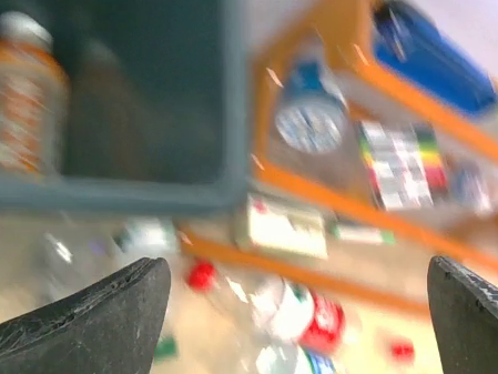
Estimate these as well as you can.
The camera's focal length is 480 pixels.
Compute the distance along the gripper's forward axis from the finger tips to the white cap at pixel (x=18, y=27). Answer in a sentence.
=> The approach-axis offset between the TCP and the white cap at pixel (x=18, y=27) is 11.4 inches.
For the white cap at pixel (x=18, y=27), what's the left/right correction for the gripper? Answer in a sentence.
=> The side offset from the fingertips to the white cap at pixel (x=18, y=27) works out to 9.9 inches left.
